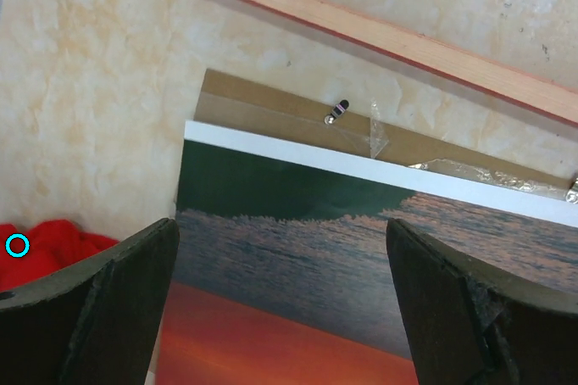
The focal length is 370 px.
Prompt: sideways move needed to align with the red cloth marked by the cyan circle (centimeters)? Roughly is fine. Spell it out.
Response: twenty-six centimetres to the left

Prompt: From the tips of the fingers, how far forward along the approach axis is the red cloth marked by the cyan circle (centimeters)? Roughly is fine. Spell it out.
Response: ten centimetres

